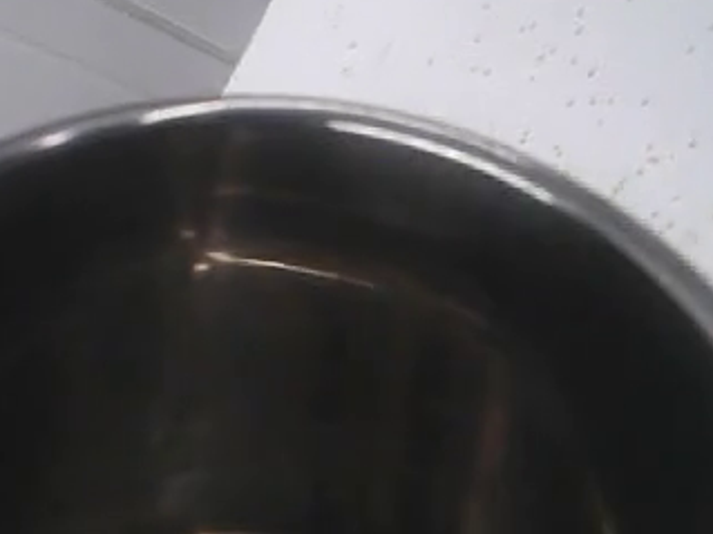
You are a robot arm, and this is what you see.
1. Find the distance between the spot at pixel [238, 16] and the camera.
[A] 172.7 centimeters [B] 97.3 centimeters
B
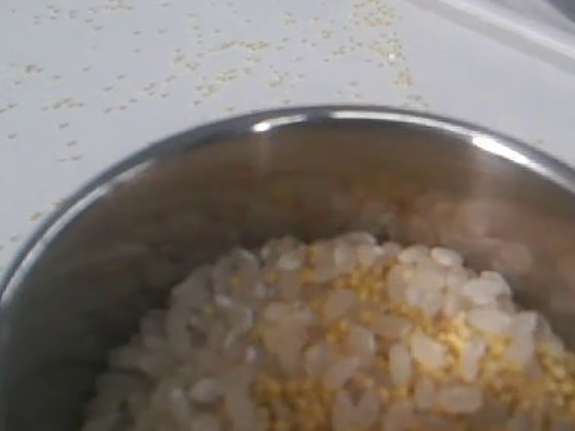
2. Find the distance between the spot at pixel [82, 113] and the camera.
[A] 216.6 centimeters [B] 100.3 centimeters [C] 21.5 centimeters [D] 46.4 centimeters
C
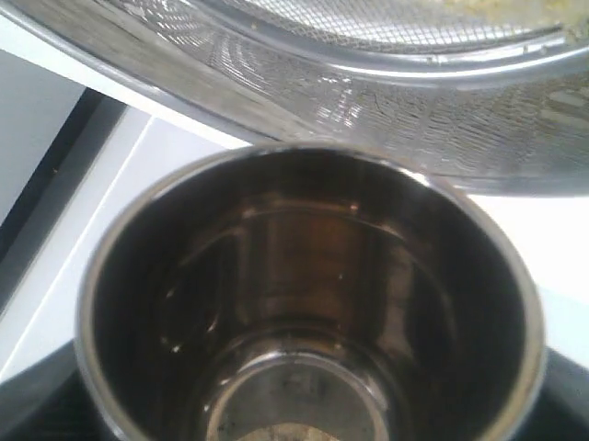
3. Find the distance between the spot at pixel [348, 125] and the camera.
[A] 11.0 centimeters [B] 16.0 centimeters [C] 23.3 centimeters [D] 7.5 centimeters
B
